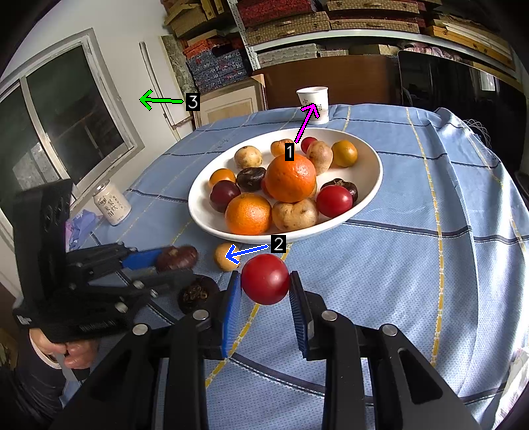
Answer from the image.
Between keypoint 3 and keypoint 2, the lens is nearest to keypoint 2.
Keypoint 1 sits thirty-nine centimetres from the camera.
